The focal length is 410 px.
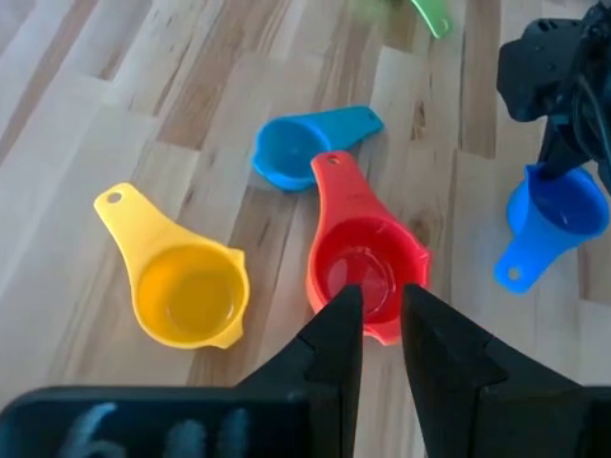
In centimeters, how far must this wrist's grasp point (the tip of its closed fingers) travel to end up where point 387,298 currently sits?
20.9

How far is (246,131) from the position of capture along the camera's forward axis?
0.37 m

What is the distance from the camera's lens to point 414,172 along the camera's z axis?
1.232 ft

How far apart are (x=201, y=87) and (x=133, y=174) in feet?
0.34

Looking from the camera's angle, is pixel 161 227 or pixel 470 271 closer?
pixel 161 227

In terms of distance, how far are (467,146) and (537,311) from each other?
0.17m

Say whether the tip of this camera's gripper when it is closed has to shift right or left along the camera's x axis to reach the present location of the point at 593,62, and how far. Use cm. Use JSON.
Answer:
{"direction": "right", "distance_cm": 15.9}

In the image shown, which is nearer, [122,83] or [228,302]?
[228,302]

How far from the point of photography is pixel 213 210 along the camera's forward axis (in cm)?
34.1

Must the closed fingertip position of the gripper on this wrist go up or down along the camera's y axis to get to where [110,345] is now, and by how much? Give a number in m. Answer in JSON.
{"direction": "down", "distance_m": 0.061}

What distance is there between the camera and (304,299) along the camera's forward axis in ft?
1.06

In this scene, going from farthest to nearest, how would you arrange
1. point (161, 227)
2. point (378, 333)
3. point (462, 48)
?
point (462, 48) → point (161, 227) → point (378, 333)

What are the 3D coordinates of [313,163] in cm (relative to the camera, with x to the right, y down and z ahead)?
(0.7, -5.0, 31.8)

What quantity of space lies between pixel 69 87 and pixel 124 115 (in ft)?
0.17

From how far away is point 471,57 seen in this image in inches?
17.20

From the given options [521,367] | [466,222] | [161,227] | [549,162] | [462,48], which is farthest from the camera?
[462,48]

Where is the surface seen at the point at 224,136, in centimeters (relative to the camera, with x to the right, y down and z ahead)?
(-6.9, -8.0, 36.6)

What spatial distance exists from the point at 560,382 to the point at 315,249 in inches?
8.72

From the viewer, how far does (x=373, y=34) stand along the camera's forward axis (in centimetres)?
43.1

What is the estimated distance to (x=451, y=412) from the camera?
0.223 ft

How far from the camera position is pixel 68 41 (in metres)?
0.38

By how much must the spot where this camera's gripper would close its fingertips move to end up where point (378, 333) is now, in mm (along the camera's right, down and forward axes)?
(26, 48, 155)

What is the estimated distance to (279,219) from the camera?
0.34 meters

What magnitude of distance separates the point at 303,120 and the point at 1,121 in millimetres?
237

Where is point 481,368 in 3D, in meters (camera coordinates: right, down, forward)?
(0.027, 0.022, 0.061)

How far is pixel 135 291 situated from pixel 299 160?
0.15m

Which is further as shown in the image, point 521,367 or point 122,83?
point 122,83
